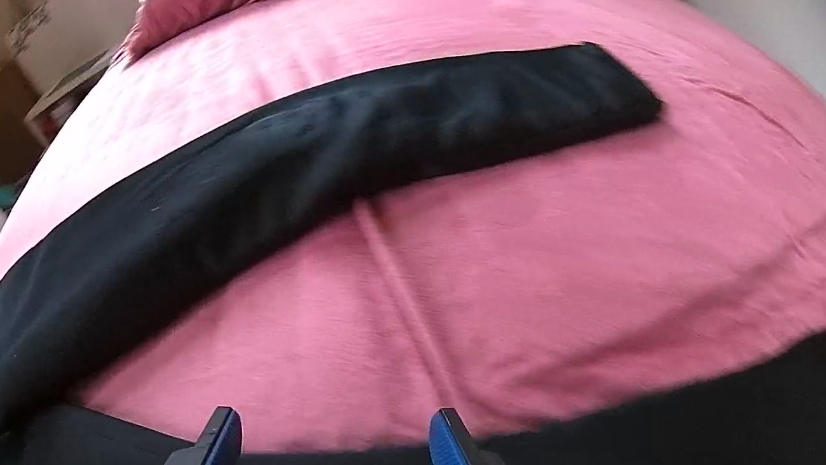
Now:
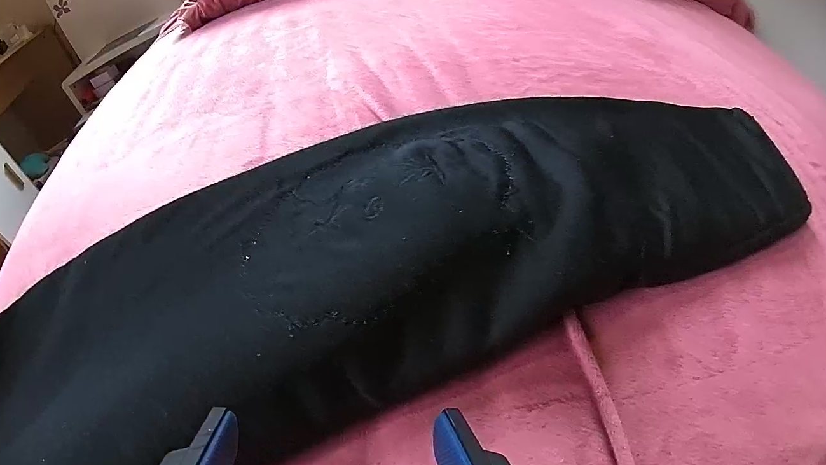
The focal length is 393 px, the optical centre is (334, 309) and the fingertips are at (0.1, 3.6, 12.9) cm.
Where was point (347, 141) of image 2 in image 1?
[231, 125]
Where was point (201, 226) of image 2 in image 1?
[128, 193]
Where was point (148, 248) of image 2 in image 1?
[94, 214]
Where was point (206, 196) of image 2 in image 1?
[133, 176]
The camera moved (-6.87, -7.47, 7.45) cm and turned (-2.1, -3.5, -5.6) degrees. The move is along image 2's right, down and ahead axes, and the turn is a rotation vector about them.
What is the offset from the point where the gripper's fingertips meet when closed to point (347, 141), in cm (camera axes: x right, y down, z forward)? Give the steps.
Same point in image 1: (231, 125)
Lens distortion: too large to triangulate
Depth by eye ≈ 24.2 cm
Right of the camera ≈ 0.8 cm
Down from the camera ≈ -11.1 cm
Offset = (right, down, depth) - fingertips = (0.8, -11.1, 24.2) - (0.1, 3.6, 12.9) = (0.7, -14.7, 11.3) cm
Would the fingertips close on that exact spot? no
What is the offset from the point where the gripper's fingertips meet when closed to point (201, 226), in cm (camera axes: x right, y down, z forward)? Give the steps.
Same point in image 1: (128, 193)
Lens distortion: too large to triangulate
Depth by eye ≈ 22.5 cm
Right of the camera ≈ -8.1 cm
Down from the camera ≈ -5.0 cm
Offset = (right, down, depth) - fingertips = (-8.1, -5.0, 22.5) - (0.1, 3.6, 12.9) = (-8.2, -8.6, 9.6) cm
Would the fingertips close on that exact spot? no
